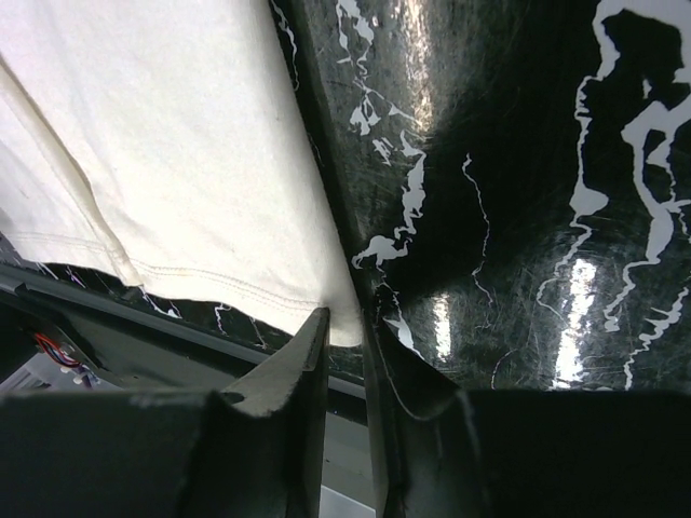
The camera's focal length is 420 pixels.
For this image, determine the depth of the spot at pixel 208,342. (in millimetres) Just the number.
263
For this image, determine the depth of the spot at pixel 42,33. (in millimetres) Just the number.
128
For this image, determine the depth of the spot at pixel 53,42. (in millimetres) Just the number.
128
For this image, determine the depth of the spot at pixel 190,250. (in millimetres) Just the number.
172
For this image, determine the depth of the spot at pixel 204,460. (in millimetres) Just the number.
40
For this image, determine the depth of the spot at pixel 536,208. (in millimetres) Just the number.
97
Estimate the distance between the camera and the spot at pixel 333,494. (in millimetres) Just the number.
324
